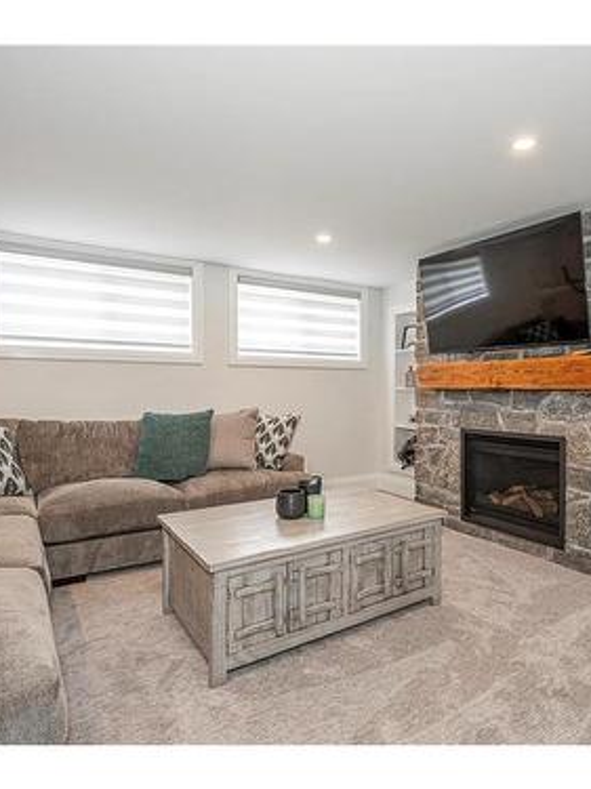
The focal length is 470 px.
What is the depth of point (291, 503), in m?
2.19
